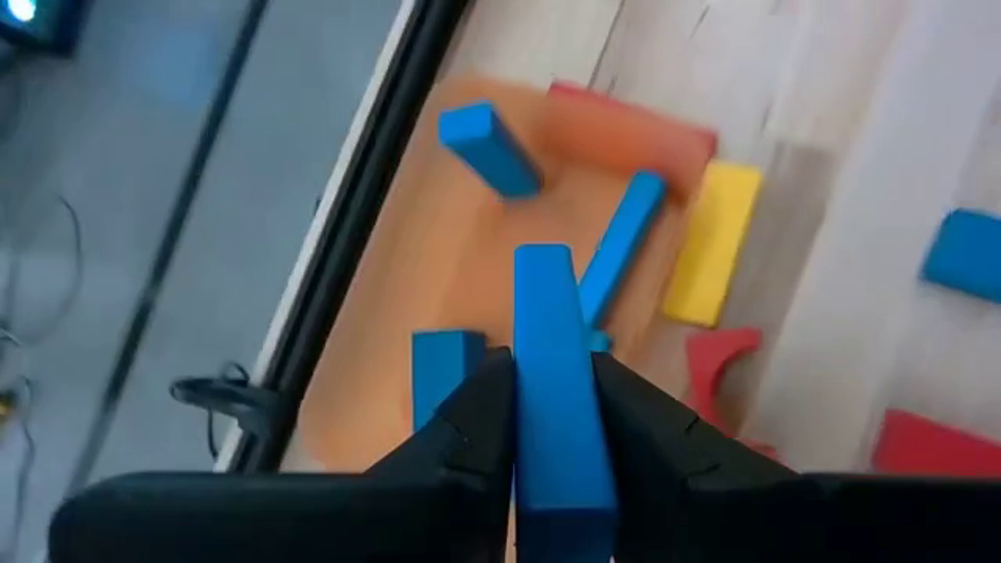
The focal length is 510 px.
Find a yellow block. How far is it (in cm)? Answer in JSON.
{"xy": [731, 180], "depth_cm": 23.1}
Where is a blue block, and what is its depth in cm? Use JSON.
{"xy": [474, 133], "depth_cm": 21.0}
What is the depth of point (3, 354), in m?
1.78
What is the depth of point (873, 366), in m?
0.21
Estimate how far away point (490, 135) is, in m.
0.21
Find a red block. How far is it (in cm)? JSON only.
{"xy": [923, 448], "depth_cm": 19.5}
